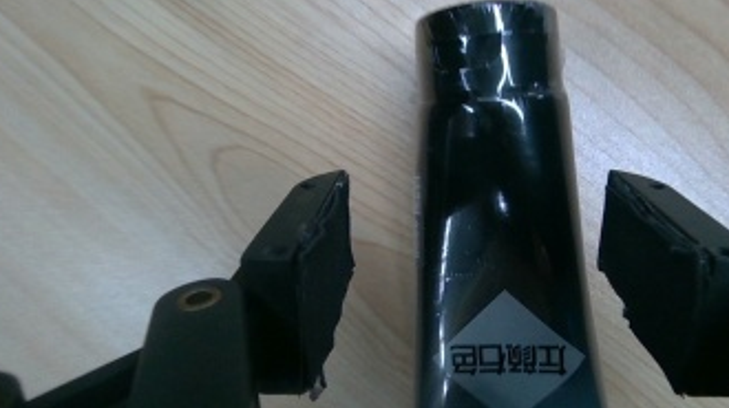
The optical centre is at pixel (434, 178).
Operator: In inches, what is the displacement from the camera's optical center to the glossy black bottle? Use the axes x right, y down, z forward.
Robot: (0.6, 1.8, 4.1)
Operator: What are the camera-frame x, y, z coordinates of the white diamond label, in inches? The axes are x right, y down, z forward.
Robot: (0.7, 1.6, 4.1)
